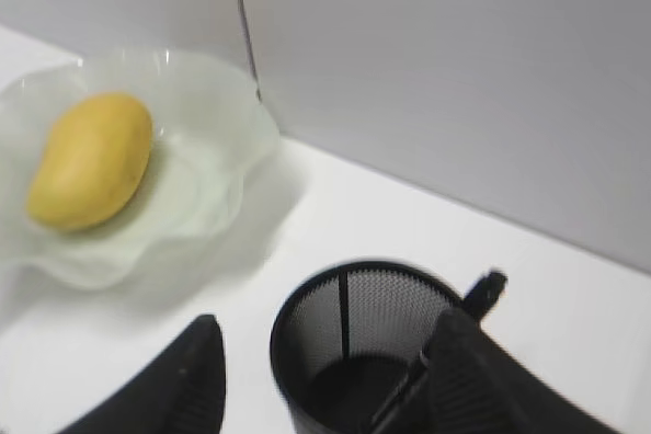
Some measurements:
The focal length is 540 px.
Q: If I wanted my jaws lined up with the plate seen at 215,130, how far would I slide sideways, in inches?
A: 3.0 inches left
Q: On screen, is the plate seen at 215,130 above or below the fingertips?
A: above
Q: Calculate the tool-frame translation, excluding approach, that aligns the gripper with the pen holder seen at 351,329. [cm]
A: 1.3 centimetres right; 8.1 centimetres down
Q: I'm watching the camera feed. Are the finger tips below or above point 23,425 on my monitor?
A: above
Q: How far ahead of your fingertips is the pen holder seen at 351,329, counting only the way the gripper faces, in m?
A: 0.132 metres
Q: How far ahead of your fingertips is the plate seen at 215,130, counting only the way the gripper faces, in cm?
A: 28.8 centimetres
